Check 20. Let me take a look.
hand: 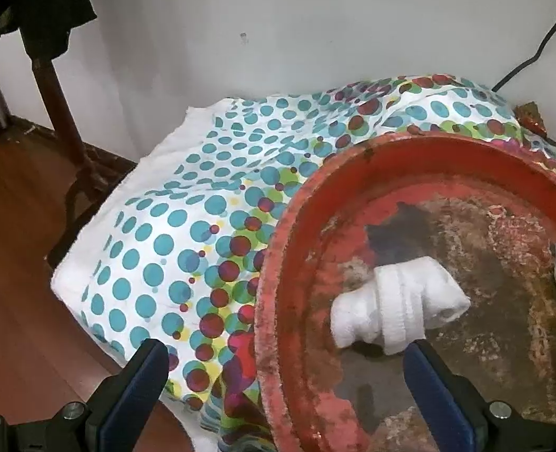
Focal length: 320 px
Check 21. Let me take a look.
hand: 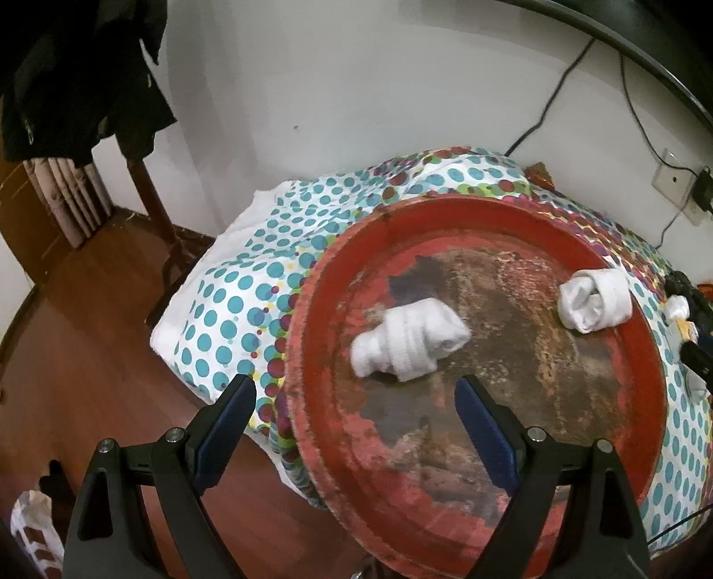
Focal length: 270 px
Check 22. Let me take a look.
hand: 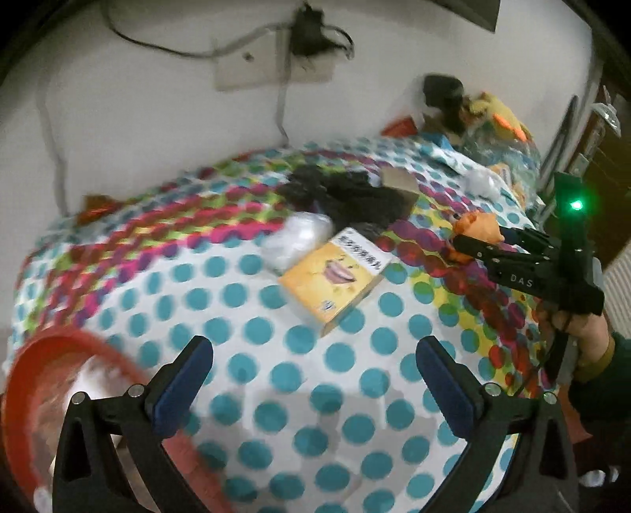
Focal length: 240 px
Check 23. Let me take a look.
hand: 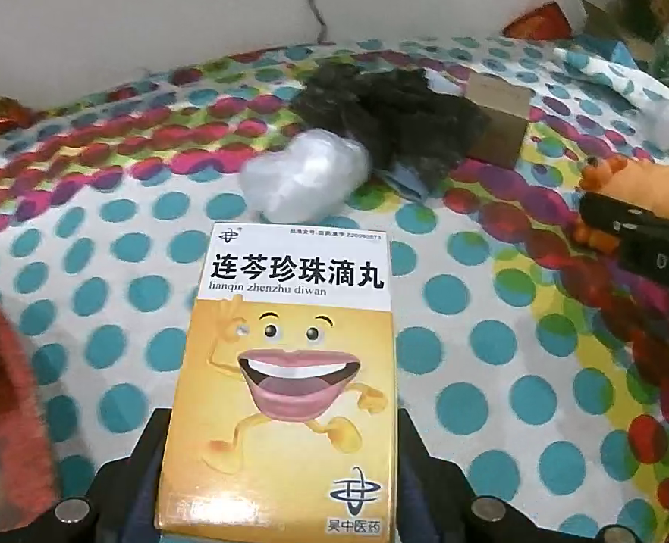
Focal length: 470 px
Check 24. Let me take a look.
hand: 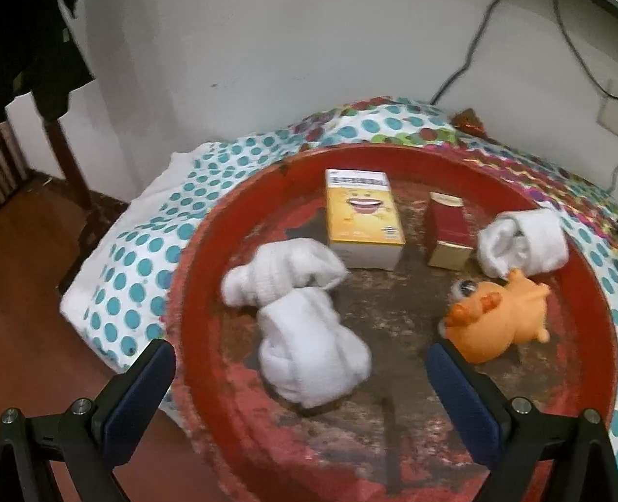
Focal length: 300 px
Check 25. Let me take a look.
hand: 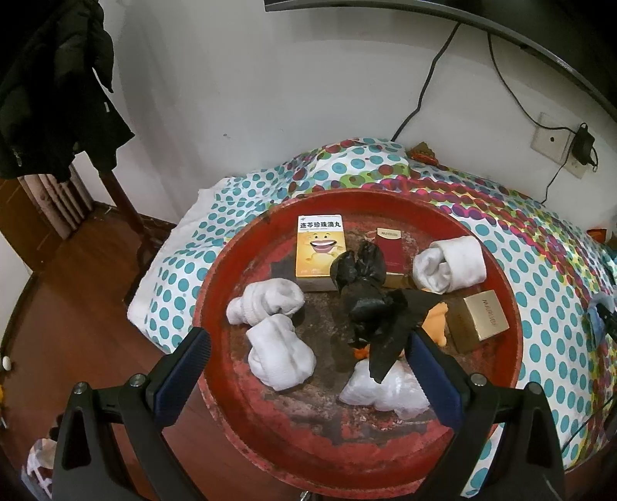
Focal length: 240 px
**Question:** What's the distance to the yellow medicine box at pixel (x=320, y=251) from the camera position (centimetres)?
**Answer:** 24.3 cm or so.

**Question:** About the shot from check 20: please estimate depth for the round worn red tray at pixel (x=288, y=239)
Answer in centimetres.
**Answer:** 16.3 cm, roughly.

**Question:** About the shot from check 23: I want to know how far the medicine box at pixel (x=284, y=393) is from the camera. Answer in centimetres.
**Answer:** Its depth is about 10.0 cm.

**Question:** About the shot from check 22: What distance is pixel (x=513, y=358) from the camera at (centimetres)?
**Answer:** Close to 17.7 cm.

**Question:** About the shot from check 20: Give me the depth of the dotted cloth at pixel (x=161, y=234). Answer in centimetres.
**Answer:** It's roughly 34.3 cm from the lens.

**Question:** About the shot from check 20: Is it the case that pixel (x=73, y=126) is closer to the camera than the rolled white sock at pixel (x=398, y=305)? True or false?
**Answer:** false

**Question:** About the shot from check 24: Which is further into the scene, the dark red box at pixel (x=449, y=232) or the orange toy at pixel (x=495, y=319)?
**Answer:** The dark red box is farther.

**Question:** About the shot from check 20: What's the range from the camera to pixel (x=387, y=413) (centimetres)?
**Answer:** Its depth is about 13.7 cm.

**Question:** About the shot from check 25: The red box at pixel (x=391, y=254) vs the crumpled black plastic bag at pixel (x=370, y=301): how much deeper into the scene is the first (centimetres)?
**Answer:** by 9.9 cm

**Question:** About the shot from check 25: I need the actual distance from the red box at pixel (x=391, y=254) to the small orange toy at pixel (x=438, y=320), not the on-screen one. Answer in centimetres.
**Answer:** 8.7 cm or so.

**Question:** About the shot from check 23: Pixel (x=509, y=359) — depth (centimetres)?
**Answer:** Around 20.8 cm.

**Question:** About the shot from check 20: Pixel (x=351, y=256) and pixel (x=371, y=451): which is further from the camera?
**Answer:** Probably pixel (x=351, y=256).

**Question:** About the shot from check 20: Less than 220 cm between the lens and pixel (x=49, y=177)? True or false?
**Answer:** true

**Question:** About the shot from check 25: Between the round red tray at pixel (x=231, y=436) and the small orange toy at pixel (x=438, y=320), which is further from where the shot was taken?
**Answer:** The small orange toy lies farther out.

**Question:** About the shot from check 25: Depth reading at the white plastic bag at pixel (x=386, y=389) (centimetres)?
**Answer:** The camera is 15.0 cm from the white plastic bag at pixel (x=386, y=389).

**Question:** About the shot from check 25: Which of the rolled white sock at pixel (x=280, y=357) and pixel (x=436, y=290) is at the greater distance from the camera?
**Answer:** It would be pixel (x=436, y=290).

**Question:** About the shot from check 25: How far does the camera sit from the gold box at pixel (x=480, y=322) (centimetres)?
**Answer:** 16.5 cm from the camera.

